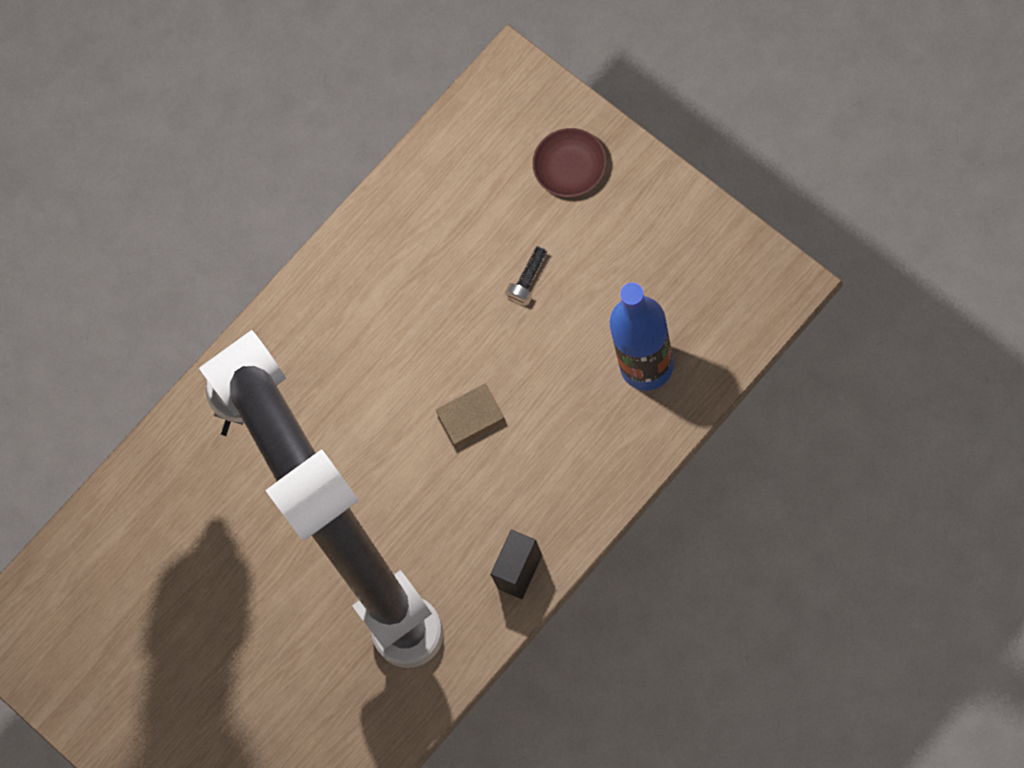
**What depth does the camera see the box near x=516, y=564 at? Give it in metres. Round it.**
about 3.6 metres

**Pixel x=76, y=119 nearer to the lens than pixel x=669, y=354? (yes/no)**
no

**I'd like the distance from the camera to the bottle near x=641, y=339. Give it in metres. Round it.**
about 3.6 metres

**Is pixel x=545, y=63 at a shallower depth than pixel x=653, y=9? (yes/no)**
yes

